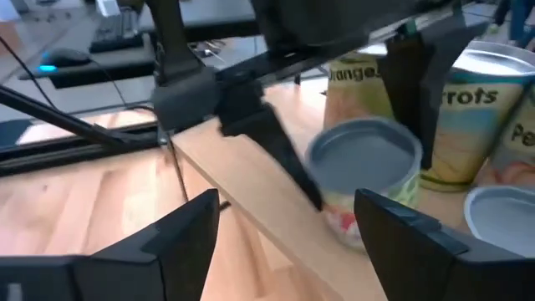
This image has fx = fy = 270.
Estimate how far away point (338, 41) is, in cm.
12.2
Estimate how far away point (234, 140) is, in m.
0.29
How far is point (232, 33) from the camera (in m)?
0.84
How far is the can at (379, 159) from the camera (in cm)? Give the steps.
Actual size ≈ 6.6 cm
Endpoints: (324, 203), (412, 134)
Apparent size = √((412 - 324)² + (203 - 134)²) = 112 px
Distance from the camera = focal length × actual size / apparent size = 270 × 6.6 / 112 = 15.9 cm
